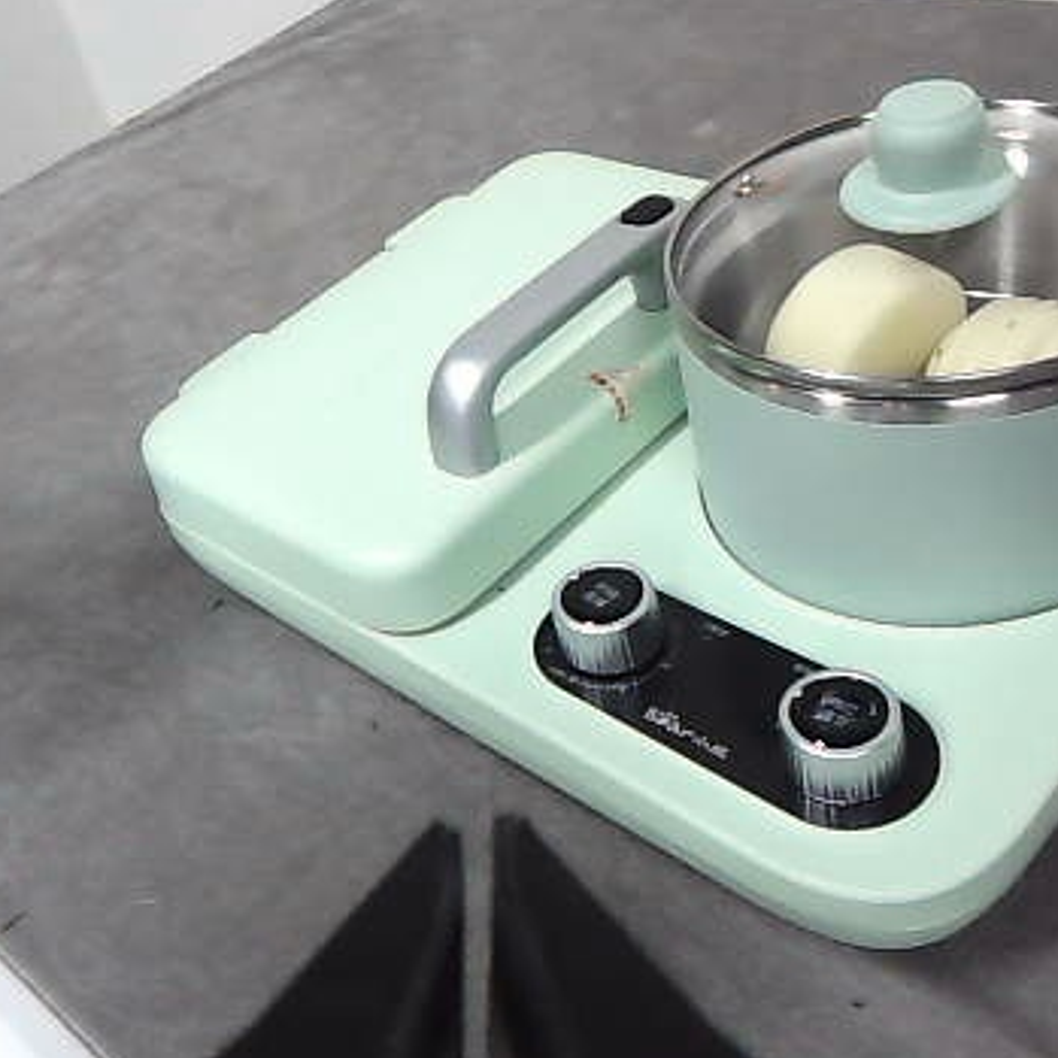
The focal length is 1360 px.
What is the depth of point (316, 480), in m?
0.482
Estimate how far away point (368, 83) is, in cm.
96.1
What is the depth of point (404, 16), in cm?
104.4
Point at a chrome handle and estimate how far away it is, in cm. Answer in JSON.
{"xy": [616, 253], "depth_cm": 47.8}
